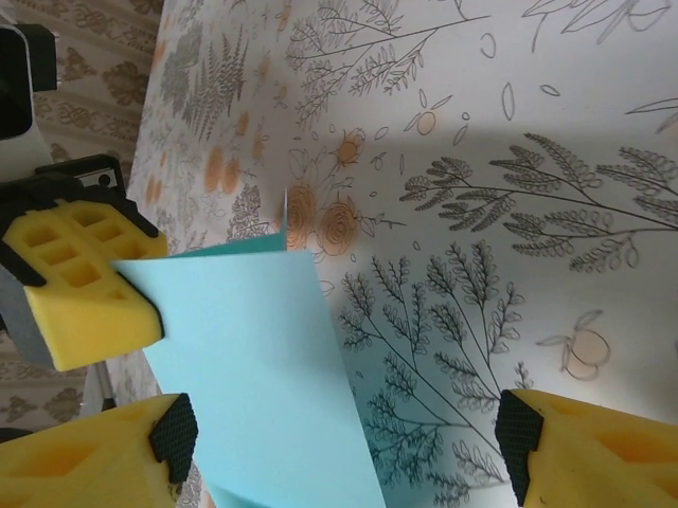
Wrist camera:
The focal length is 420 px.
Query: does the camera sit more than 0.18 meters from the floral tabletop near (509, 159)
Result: No
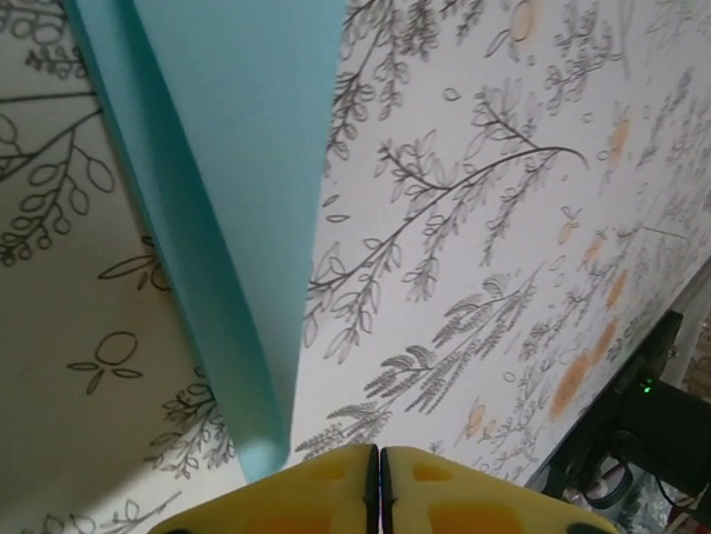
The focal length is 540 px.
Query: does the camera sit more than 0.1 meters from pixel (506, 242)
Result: Yes
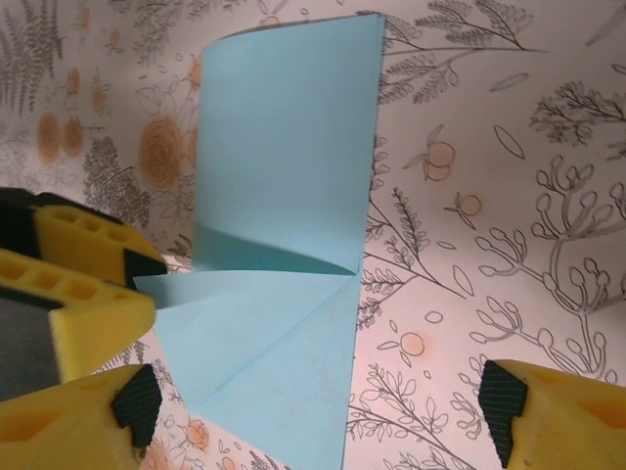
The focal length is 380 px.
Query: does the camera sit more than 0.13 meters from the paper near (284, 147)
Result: Yes
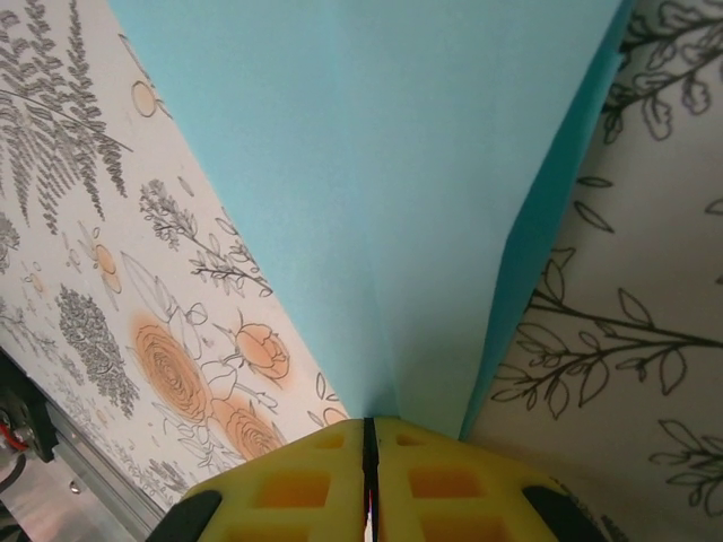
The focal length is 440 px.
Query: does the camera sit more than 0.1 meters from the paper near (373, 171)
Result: No
